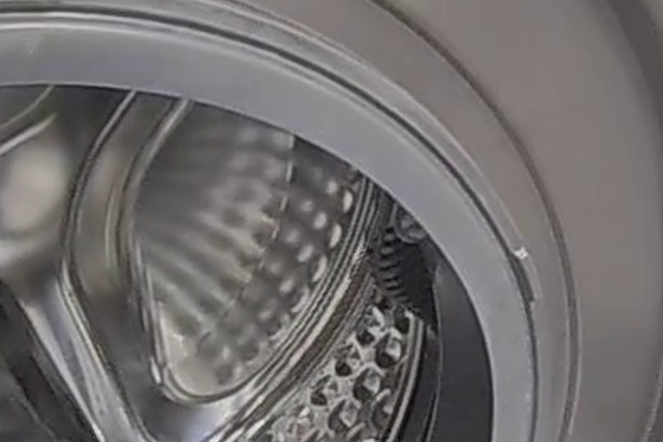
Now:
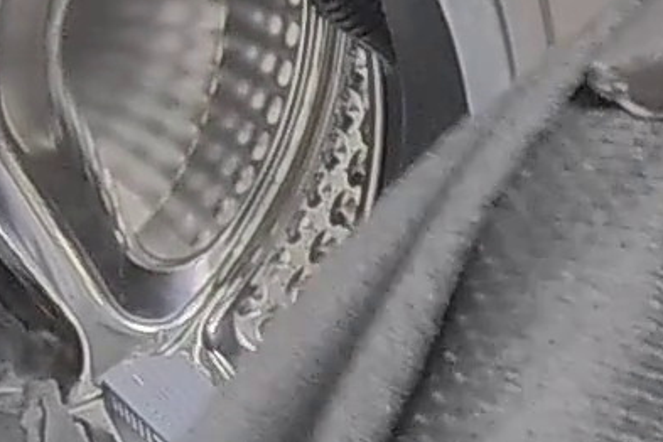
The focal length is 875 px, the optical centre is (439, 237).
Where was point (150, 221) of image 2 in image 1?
[185, 354]
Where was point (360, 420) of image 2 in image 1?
moved
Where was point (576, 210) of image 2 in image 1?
moved
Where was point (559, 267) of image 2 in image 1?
moved
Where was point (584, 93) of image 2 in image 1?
moved
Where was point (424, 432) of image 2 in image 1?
moved
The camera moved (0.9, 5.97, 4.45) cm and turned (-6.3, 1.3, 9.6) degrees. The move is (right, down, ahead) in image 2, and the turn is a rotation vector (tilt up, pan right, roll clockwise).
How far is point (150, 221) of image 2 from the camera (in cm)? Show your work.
In image 1: (185, 354)
Lens distortion: too large to triangulate
Estimated depth ≈ 54.6 cm
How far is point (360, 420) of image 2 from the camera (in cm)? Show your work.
In image 1: it moved, so can't triangulate
Estimated depth ≈ 7.5 cm
